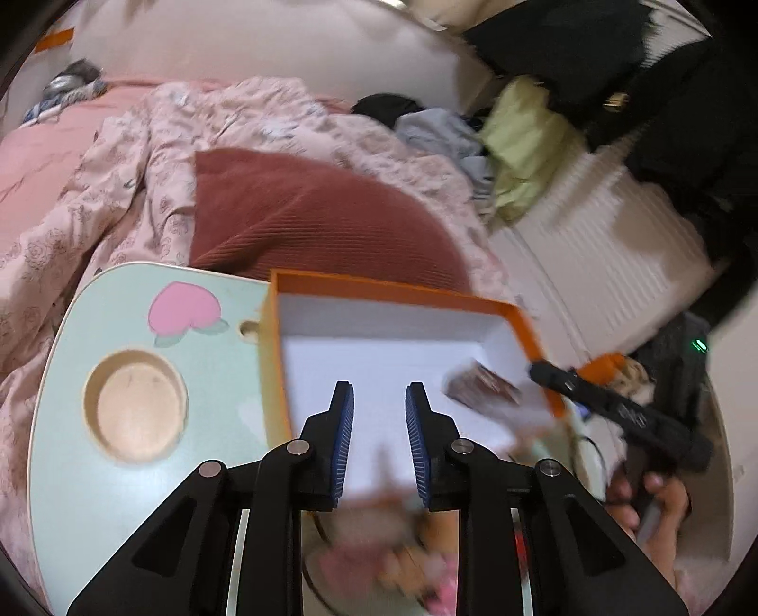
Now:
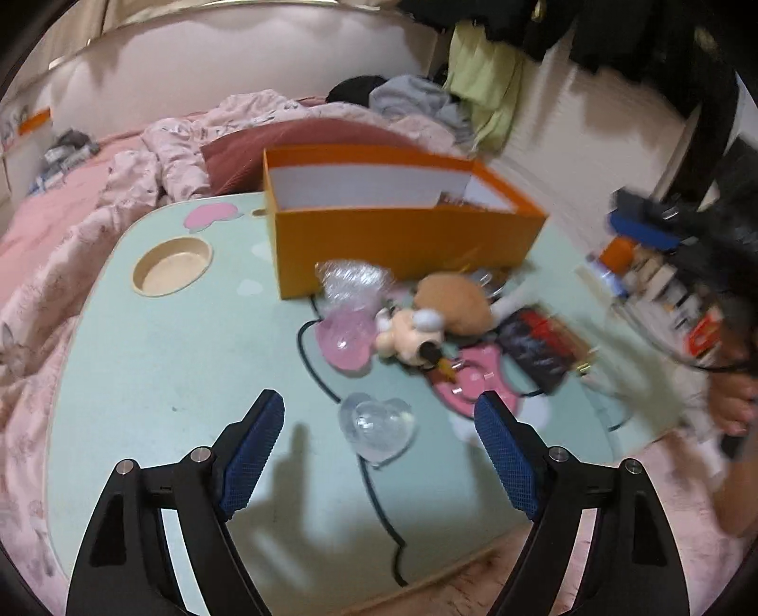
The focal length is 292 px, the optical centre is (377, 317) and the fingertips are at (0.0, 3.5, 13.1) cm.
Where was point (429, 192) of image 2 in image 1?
[450, 340]
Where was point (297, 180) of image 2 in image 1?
[306, 313]
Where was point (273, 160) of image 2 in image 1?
[284, 284]
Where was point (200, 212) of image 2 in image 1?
[172, 300]
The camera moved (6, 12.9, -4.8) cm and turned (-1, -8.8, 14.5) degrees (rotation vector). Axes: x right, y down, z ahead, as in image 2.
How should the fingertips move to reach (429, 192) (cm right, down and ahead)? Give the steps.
Match in image 1: (450, 340)
Lens distortion: too large to triangulate
Depth by eye: about 31.2 cm
Right of the camera: about 6.0 cm
Down from the camera: about -14.5 cm
Offset = (right, down, depth) - fingertips = (6.0, -14.5, 31.2) - (0.0, 3.5, 13.1) = (6.0, -18.0, 18.1) cm
Between the fingers? no
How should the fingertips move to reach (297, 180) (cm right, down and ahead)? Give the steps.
Match in image 1: (306, 313)
Lens distortion: too large to triangulate
Depth by eye: about 24.8 cm
Right of the camera: about -7.6 cm
Down from the camera: about -13.0 cm
Offset = (right, down, depth) - fingertips = (-7.6, -13.0, 24.8) - (0.0, 3.5, 13.1) = (-7.6, -16.5, 11.7) cm
Between the fingers? no
